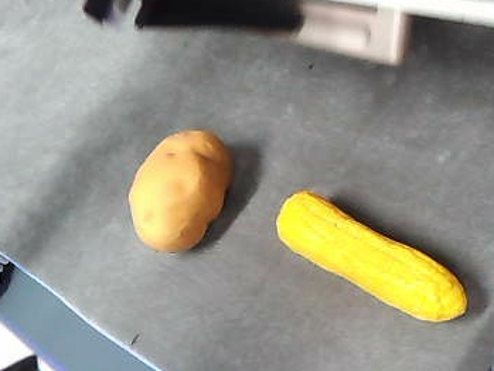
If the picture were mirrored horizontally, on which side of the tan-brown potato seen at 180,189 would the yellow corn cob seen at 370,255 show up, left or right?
Left.

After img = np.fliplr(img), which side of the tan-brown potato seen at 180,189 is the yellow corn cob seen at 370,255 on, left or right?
Left.

